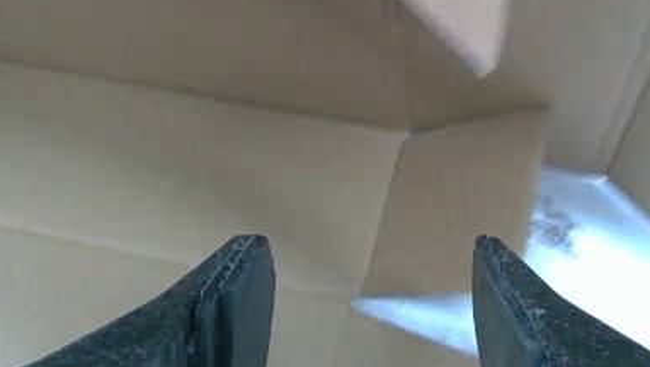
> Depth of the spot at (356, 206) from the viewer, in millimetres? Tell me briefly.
The depth of the spot at (356, 206) is 237 millimetres.
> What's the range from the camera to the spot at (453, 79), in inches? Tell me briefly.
Seen from the camera, the spot at (453, 79) lies at a depth of 8.1 inches.
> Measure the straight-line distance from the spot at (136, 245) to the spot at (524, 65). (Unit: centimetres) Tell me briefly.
The spot at (136, 245) and the spot at (524, 65) are 13.3 centimetres apart.
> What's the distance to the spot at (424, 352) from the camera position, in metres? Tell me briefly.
The distance from the camera to the spot at (424, 352) is 0.214 metres.
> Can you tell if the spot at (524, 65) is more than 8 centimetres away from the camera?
yep
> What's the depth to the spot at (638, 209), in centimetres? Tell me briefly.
From the lens, the spot at (638, 209) is about 22.2 centimetres away.
